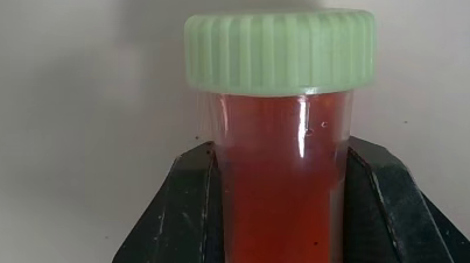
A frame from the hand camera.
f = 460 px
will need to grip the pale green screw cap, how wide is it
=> Around 0.013 metres across.
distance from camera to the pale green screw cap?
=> 0.072 metres from the camera.
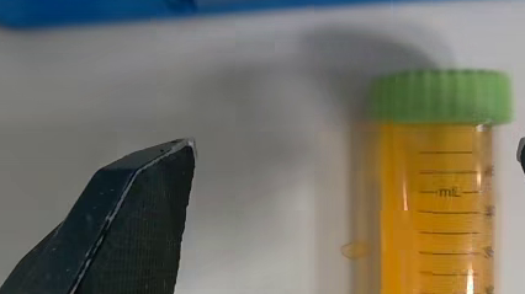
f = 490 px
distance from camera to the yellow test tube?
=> 0.119 metres from the camera.
